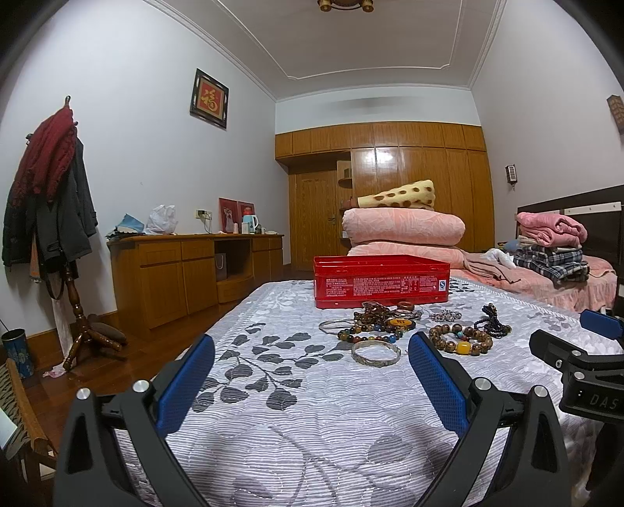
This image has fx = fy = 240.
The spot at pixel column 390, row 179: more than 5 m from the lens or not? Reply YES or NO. NO
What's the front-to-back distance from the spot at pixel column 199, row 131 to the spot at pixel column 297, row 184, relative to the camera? The spot at pixel column 297, row 184 sits 2.17 m further back.
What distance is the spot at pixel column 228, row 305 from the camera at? About 1.99 m.
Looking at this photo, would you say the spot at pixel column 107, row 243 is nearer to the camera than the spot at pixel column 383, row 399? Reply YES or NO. NO
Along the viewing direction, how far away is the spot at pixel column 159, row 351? Looks like 1.14 m.
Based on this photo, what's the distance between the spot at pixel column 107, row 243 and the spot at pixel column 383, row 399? roughly 1.96 m
